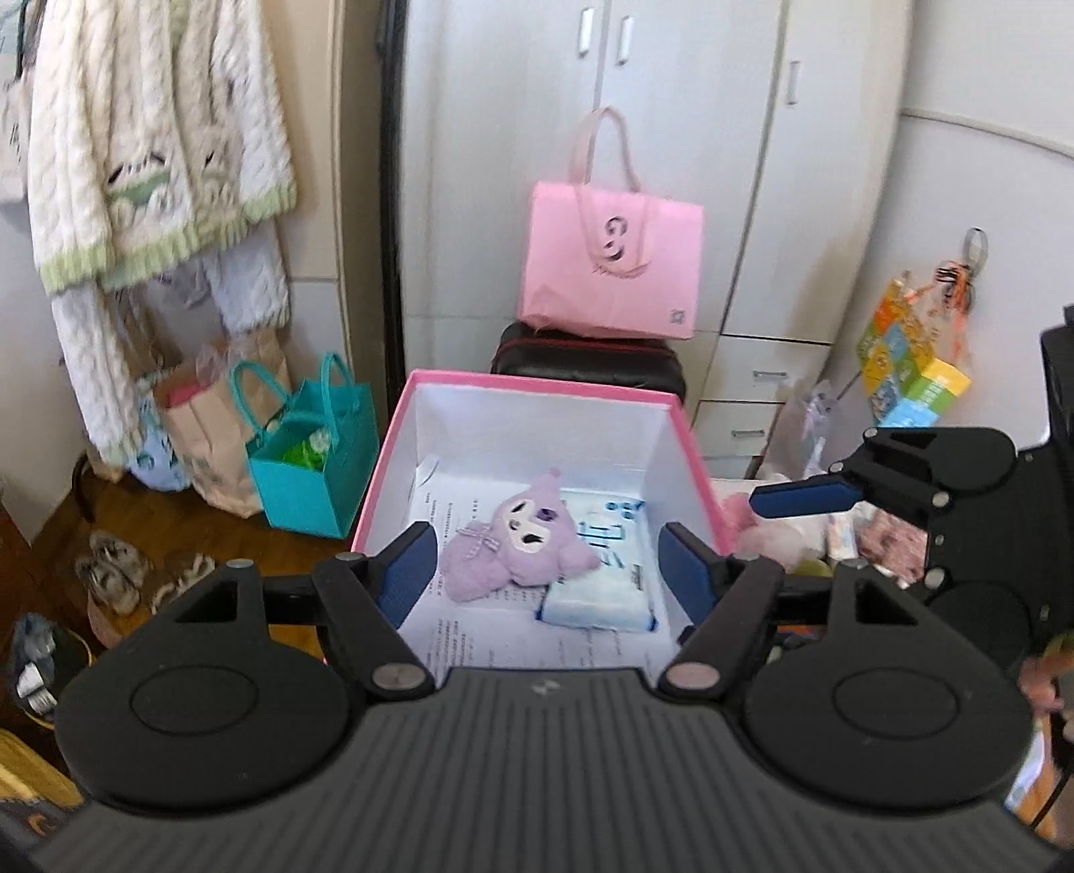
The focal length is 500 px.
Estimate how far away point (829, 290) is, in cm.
104.9
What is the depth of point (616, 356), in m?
0.913
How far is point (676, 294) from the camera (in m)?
0.875
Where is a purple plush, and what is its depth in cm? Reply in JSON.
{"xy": [531, 544], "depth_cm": 33.2}
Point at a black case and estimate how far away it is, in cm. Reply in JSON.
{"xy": [650, 364], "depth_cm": 91.2}
